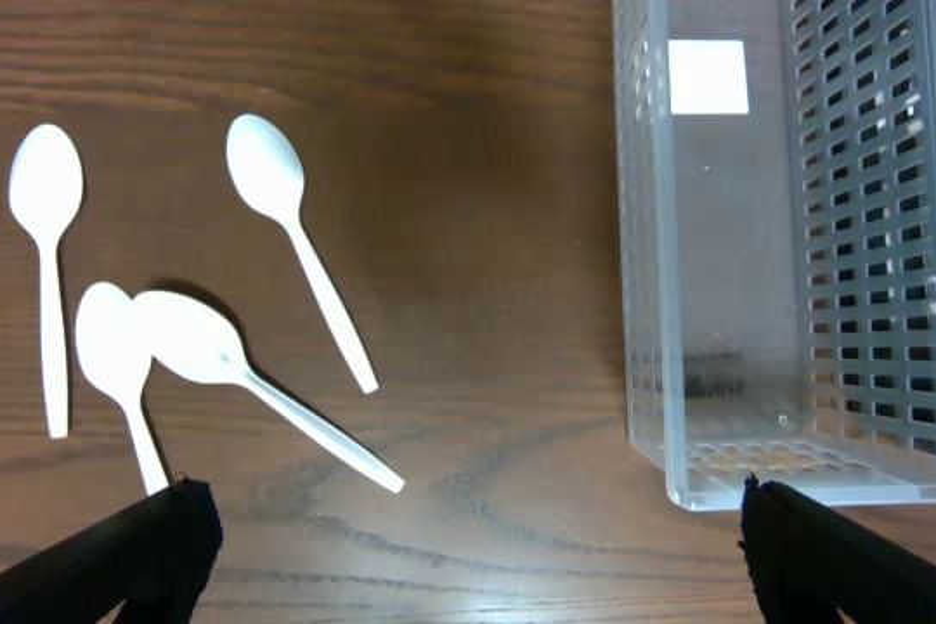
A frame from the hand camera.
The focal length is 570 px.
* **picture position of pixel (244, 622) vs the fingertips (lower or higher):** lower
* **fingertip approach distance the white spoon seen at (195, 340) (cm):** 18.9
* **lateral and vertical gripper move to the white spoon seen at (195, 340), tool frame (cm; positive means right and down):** (-14.7, 7.2)
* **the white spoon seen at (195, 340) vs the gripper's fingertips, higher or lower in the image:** higher
